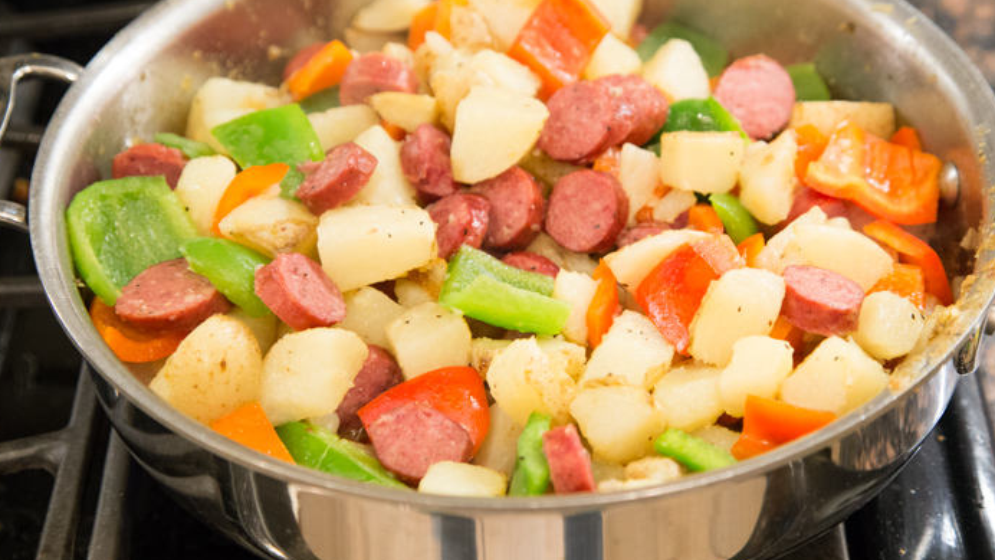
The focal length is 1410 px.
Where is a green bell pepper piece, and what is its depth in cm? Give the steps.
Pixel: (332, 454)
Opposite edges: (275, 428), (406, 487)
Size in the image = √((406 − 275)² + (487 − 428)²) = 144 px
Real size ≈ 4.0 cm
Depth = focal length × real size ÷ size in the image = 1410 × 4.0 ÷ 144 = 39.2 cm
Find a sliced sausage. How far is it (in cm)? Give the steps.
Pixel: (168, 298)
Opposite edges: (115, 301), (225, 297)
Size in the image = √((225 − 115)² + (301 − 297)²) = 110 px
Real size ≈ 3.2 cm
Depth = focal length × real size ÷ size in the image = 1410 × 3.2 ÷ 110 = 41.0 cm
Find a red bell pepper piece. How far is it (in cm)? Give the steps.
Pixel: (877, 176)
Opposite edges: (821, 156), (936, 197)
Size in the image = √((936 − 821)² + (197 − 156)²) = 122 px
Real size ≈ 4.0 cm
Depth = focal length × real size ÷ size in the image = 1410 × 4.0 ÷ 122 = 46.2 cm
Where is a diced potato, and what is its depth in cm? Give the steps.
Pixel: (647, 255)
Opposite edges: (613, 272), (709, 233)
Size in the image = √((709 − 613)² + (272 − 233)²) = 104 px
Real size ≈ 3.1 cm
Depth = focal length × real size ÷ size in the image = 1410 × 3.1 ÷ 104 = 42.0 cm
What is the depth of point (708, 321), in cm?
40.4
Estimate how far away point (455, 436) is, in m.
0.392
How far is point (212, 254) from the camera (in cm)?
42.2
